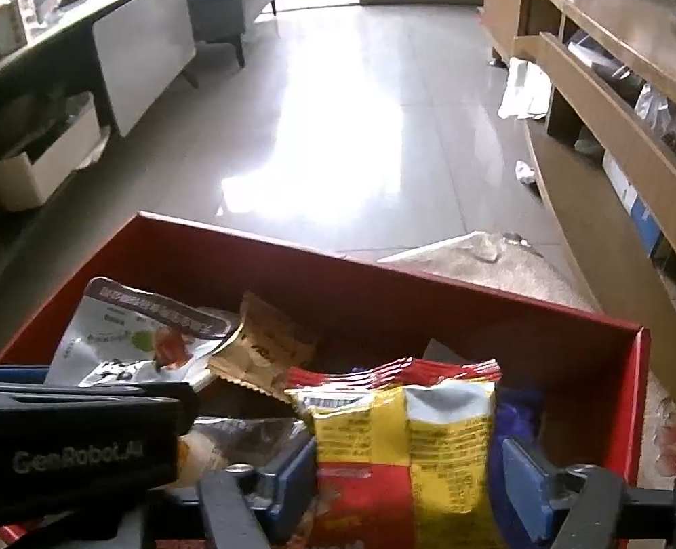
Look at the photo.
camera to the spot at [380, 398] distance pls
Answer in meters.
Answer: 0.170 m.
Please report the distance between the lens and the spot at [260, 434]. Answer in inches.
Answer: 7.6 in.
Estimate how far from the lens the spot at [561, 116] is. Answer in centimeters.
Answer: 75.6 cm.
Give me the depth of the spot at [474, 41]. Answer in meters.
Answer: 1.693 m.
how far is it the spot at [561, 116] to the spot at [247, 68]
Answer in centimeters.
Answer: 114.3 cm.
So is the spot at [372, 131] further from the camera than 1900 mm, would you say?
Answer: No.
